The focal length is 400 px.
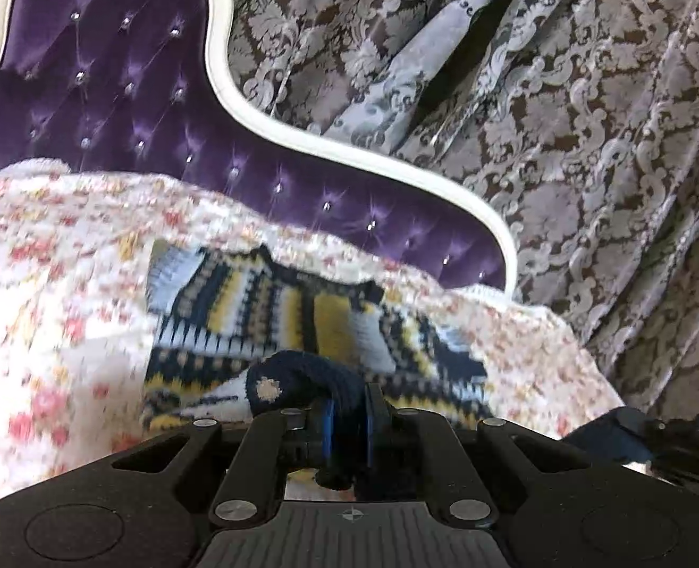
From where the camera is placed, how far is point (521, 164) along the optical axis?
2.628 ft

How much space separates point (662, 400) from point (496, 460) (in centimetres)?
92.4

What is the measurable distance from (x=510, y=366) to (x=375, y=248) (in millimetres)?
346

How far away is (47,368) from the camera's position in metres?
0.234

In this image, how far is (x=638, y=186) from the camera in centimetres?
74.7

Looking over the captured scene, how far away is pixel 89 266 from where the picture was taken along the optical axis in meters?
0.327

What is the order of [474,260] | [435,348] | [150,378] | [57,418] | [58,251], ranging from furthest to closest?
[474,260], [435,348], [58,251], [150,378], [57,418]

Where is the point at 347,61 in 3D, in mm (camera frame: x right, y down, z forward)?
(-3, -421, 664)

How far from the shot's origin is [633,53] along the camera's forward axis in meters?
0.593

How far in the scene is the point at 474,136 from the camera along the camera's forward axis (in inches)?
29.44

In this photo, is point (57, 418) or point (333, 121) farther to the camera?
point (333, 121)

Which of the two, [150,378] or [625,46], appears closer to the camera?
[150,378]

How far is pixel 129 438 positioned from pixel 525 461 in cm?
26.4

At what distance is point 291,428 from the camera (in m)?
0.096

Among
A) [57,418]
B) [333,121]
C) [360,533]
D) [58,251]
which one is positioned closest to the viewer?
[360,533]

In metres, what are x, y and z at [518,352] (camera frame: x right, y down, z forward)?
(0.312, 0.124, 0.678)

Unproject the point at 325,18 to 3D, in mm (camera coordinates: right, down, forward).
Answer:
(-49, -542, 676)

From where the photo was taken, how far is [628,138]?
679mm

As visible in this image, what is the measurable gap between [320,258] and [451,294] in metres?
0.299

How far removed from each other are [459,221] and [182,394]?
2.207 ft

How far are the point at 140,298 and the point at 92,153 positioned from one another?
43.6 centimetres

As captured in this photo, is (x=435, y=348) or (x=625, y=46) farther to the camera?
(x=625, y=46)

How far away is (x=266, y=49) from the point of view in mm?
642
